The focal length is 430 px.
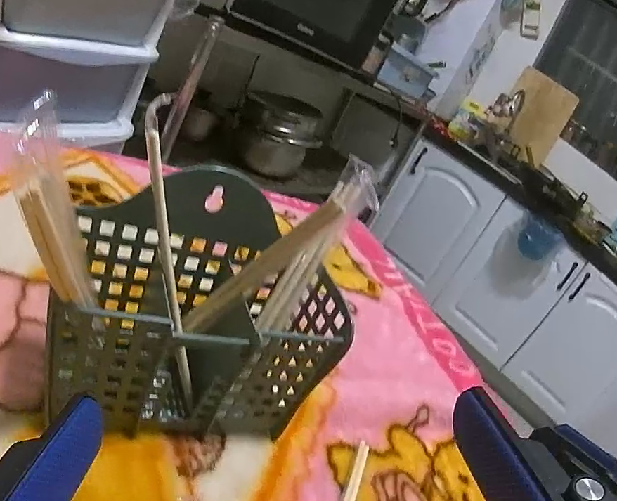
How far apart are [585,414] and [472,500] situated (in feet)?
4.936

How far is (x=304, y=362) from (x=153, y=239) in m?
0.120

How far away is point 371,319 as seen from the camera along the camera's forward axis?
514mm

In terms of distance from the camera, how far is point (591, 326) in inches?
54.17

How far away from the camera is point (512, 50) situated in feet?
6.191

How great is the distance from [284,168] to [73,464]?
1.114 metres

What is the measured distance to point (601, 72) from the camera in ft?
5.920

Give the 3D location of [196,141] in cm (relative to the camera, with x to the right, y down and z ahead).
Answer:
(-29.8, -29.9, 112.4)

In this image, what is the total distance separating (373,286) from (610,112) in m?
2.090

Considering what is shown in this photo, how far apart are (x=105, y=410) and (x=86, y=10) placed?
610 millimetres

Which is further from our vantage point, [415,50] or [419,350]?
[415,50]

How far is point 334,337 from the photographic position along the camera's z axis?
0.847 feet

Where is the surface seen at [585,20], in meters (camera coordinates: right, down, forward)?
(1.548, -1.284, 1.780)

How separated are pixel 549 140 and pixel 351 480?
203.7cm

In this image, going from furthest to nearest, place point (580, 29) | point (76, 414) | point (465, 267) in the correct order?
point (580, 29), point (465, 267), point (76, 414)

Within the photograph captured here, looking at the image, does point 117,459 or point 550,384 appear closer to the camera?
point 117,459

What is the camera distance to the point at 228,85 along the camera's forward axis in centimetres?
130.5

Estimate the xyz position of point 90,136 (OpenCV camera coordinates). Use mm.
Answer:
(-380, -208, 680)

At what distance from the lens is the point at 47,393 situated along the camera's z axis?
0.200 metres

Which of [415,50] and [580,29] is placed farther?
[580,29]

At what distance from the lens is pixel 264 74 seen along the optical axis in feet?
4.576

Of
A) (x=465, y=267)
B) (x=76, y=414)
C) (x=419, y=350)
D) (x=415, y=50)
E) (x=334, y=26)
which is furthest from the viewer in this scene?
(x=465, y=267)

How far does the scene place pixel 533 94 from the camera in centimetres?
182.4
